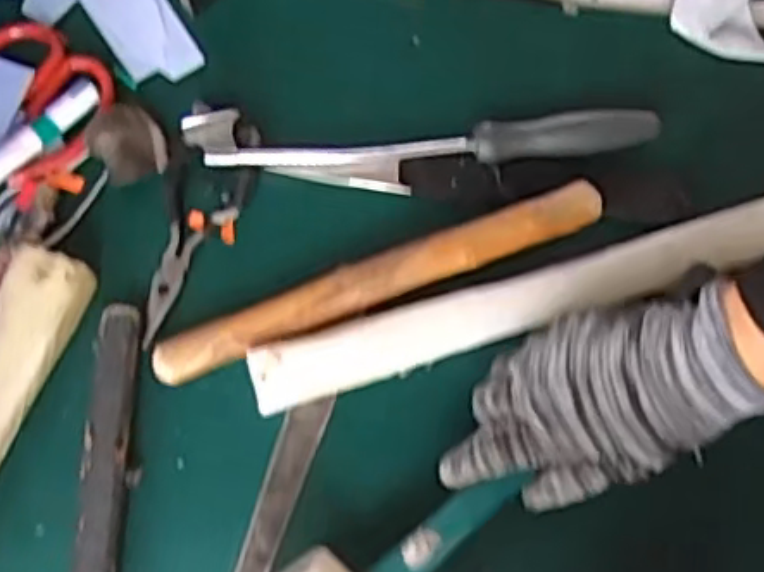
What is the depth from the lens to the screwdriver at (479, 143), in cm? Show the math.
Edges: (208, 166), (660, 126)
True span across the view ~ 25.2 cm
Apparent span = sqrt((660 - 208)**2 + (166 - 126)**2) = 454 px
Focal length ~ 970 px
Distance = focal length * true span / apparent span = 970 * 25.2 / 454 = 53.8 cm
